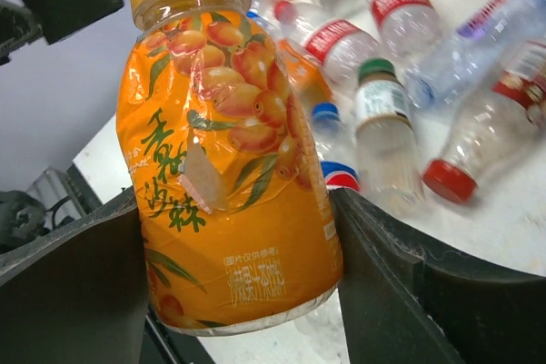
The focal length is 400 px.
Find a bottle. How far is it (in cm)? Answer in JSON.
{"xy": [498, 118], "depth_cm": 30.8}
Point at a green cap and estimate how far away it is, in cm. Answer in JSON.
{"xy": [377, 66], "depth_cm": 41.1}
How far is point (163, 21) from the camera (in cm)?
11.8
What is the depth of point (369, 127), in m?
0.367
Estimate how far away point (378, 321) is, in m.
0.093
